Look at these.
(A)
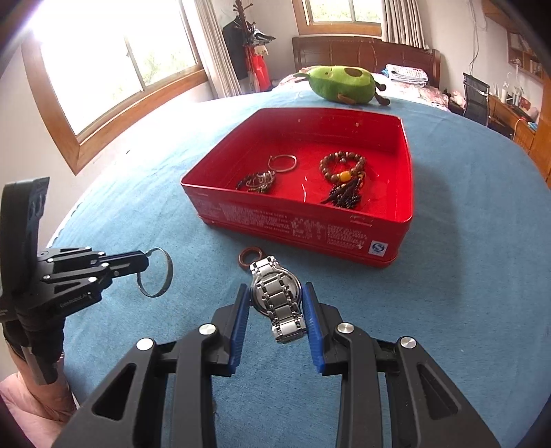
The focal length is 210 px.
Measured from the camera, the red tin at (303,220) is 182 mm away.
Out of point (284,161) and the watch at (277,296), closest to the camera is the watch at (277,296).
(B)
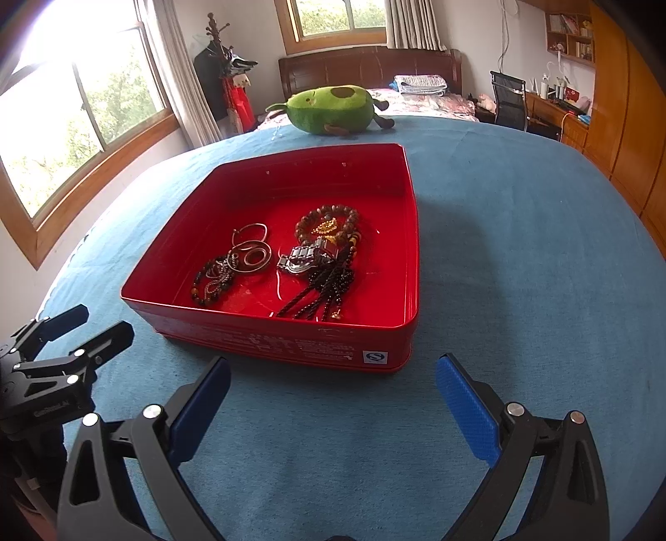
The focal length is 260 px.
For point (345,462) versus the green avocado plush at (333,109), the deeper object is the green avocado plush at (333,109).
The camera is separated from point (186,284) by 254 mm.
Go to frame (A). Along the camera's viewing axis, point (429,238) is 193 mm out.
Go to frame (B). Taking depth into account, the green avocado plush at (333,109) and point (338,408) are 485 mm apart.
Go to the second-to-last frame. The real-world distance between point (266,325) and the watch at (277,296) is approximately 89 mm.
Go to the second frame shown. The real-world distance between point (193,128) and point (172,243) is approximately 1861 mm.
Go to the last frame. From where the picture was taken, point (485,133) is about 410 mm away.
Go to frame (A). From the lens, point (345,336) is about 70 mm away.
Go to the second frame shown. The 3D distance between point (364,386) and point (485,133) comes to 561 mm.
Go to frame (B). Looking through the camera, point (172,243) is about 237 mm away.
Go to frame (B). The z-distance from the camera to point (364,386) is 166 mm.
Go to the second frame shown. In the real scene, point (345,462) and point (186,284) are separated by 239 mm, point to point.
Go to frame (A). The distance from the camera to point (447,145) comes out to 289 mm.
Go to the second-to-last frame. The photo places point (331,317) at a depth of 84 mm.
